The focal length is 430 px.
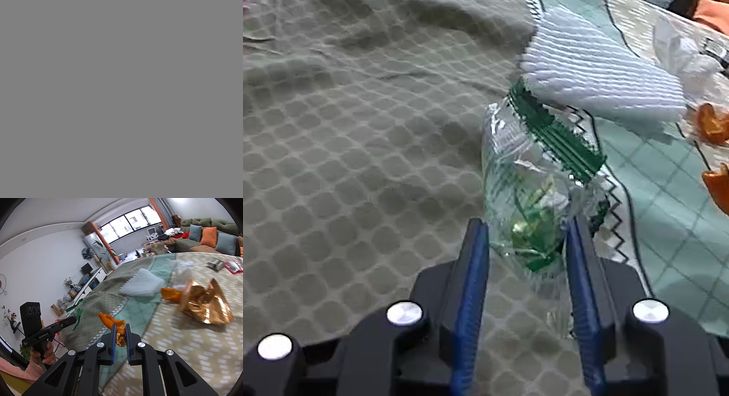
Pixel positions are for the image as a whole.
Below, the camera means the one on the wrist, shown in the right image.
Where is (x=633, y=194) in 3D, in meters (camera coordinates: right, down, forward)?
(0.073, 0.000, 0.207)

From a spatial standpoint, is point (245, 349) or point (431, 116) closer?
point (245, 349)

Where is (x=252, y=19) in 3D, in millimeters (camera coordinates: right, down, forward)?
(-130, -89, 197)

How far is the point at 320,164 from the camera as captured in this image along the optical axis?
15.6cm

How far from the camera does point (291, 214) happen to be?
0.452ft

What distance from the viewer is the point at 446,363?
7.0cm

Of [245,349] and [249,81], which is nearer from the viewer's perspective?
[245,349]

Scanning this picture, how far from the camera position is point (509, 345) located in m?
0.137

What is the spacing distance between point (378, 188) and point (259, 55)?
9.3 centimetres

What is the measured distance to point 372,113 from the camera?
183mm

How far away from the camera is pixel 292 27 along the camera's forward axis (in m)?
0.205

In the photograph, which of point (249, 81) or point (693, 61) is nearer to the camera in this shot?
point (249, 81)

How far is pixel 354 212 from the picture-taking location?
0.488 feet

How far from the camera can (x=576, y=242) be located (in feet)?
0.336

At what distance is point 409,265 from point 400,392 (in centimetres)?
8.3

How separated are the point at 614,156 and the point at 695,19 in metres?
1.393

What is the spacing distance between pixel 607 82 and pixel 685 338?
218 millimetres

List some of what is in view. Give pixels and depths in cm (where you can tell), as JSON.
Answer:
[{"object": "desk", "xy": [304, 160], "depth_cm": 15.5}, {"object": "white foam net", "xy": [599, 68]}]
